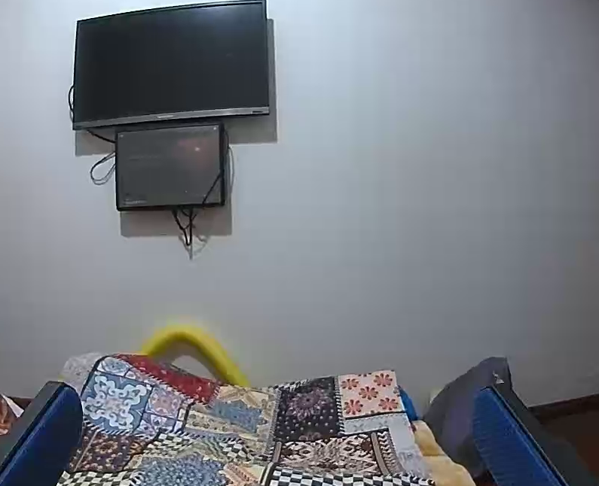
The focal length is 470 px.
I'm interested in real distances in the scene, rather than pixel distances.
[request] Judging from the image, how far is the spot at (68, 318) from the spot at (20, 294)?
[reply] 0.8 feet
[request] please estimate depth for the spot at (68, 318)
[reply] 5.4 feet
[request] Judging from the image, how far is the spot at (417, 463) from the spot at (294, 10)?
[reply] 5.1 feet
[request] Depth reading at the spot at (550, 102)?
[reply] 5.4 feet
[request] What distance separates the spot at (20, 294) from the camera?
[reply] 5.3 feet
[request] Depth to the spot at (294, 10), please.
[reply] 5.2 feet
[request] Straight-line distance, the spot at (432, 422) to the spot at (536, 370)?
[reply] 1.9 feet
